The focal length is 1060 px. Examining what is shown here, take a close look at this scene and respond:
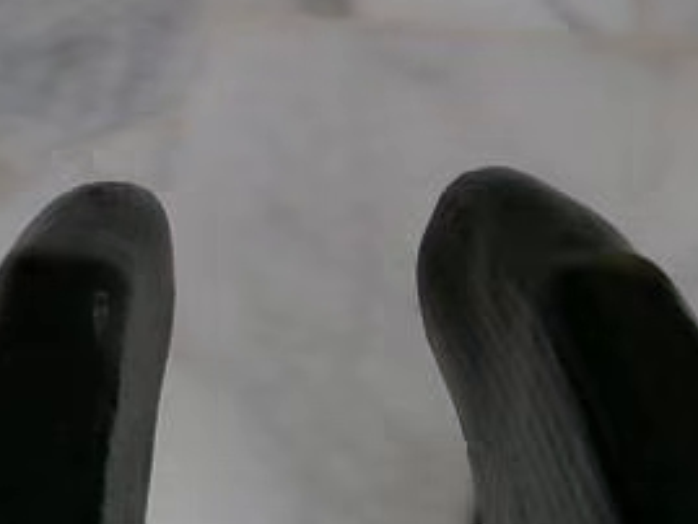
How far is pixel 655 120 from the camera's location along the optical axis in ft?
2.574

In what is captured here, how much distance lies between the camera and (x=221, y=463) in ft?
2.297

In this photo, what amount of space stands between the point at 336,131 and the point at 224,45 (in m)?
0.104

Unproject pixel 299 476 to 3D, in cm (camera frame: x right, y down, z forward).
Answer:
(-3.4, 13.8, 70.1)

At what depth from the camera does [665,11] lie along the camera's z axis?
806 mm

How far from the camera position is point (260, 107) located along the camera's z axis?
74.3cm

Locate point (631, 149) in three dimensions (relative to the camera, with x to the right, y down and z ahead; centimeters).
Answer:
(19.9, -8.1, 77.3)

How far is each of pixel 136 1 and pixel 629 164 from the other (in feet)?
1.227

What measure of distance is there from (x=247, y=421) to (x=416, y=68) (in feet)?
0.902

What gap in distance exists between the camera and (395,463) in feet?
2.312

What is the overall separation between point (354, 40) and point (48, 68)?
0.226 meters

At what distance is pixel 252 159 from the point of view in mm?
735

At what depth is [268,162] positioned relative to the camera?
735 millimetres

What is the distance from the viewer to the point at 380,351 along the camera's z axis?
71.6cm

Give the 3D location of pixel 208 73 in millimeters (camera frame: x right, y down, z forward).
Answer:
(-101, -135, 747)

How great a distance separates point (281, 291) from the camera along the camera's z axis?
2.360 feet
